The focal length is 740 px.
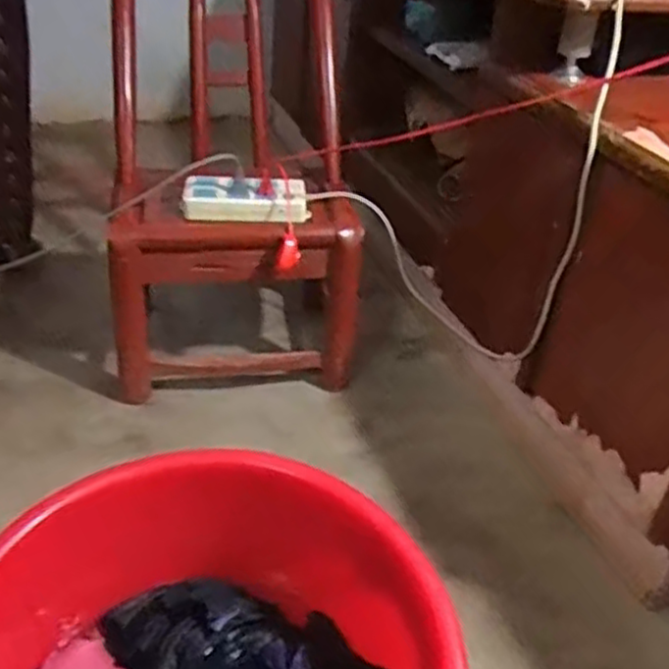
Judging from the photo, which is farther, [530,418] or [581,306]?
[530,418]

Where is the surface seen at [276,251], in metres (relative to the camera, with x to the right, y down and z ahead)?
(-0.089, -0.127, 1.126)

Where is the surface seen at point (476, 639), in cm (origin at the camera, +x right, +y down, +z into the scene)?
(17.6, 37.8, 92.9)

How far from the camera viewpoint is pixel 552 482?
1157 millimetres

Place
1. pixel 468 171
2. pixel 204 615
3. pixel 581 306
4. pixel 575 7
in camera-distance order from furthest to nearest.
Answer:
pixel 468 171
pixel 581 306
pixel 575 7
pixel 204 615

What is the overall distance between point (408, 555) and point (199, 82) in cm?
102.1

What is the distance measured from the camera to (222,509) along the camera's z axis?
673 millimetres

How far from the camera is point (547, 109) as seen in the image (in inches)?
36.26

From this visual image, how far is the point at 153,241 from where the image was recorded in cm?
108.8

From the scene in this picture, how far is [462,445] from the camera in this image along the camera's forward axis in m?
1.23

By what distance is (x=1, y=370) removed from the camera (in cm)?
121.8

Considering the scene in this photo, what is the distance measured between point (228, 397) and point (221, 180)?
36.1 centimetres

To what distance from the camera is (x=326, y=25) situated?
48.59 inches

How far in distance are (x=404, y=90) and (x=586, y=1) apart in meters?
0.60

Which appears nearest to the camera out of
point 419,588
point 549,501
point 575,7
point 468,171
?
point 419,588

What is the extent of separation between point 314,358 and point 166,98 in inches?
39.82

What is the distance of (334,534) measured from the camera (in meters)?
0.62

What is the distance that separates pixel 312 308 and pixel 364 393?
0.28 meters

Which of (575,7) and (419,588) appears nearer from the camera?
(419,588)

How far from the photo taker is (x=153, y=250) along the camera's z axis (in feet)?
3.62

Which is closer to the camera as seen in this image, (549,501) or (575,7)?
(575,7)

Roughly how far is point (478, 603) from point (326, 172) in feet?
2.28

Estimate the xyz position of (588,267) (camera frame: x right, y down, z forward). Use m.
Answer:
(0.353, -0.094, 1.017)
